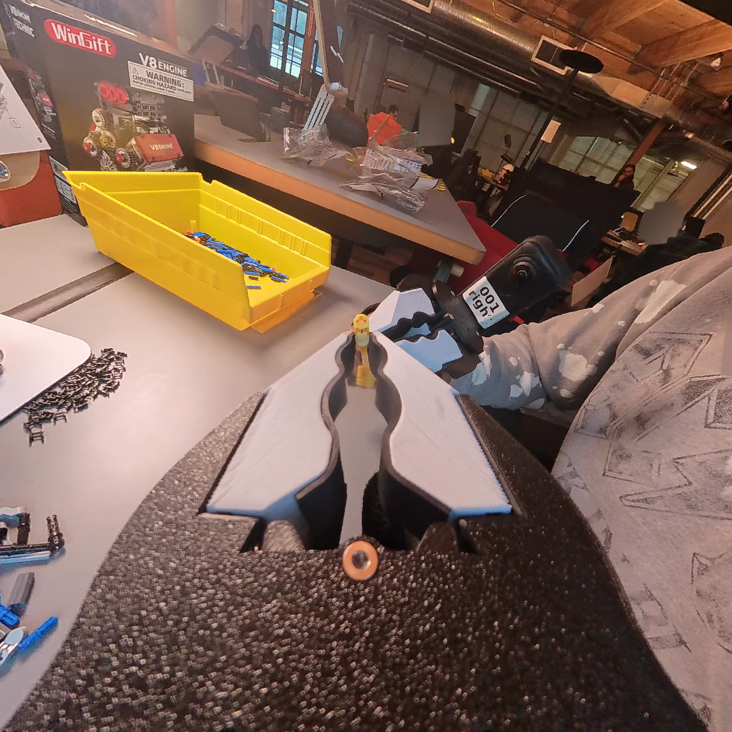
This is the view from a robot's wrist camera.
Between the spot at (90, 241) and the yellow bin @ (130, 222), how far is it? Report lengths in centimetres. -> 15.5 cm
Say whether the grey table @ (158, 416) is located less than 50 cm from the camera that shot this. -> yes
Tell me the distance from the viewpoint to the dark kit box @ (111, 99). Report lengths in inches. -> 17.0 in
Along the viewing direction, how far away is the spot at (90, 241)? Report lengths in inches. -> 18.5 in
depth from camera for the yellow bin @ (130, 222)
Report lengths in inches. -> 15.1 in
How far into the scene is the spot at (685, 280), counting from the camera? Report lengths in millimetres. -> 309 mm
